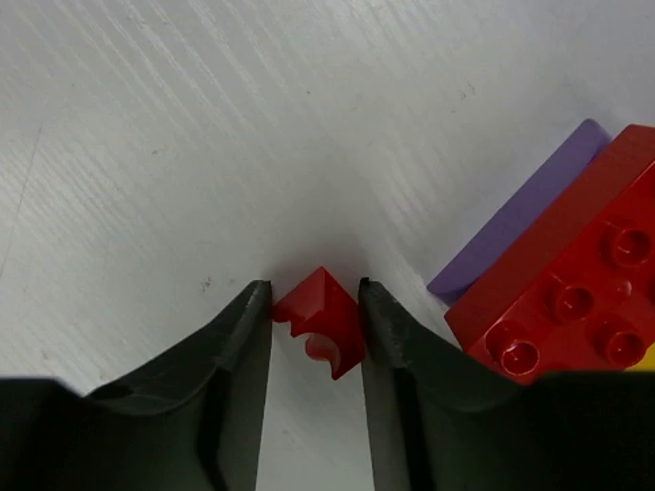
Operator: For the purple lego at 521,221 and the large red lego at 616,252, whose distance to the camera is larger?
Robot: The purple lego, by depth.
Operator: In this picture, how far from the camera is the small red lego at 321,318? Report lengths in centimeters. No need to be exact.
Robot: Somewhere near 13 centimeters.
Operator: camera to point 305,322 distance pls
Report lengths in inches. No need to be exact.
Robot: 5 inches, roughly.
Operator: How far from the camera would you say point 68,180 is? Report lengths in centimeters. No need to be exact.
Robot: Approximately 14 centimeters.
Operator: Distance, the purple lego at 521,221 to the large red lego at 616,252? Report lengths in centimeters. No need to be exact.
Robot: Close to 3 centimeters.
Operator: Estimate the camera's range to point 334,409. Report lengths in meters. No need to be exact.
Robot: It's 0.16 meters away.
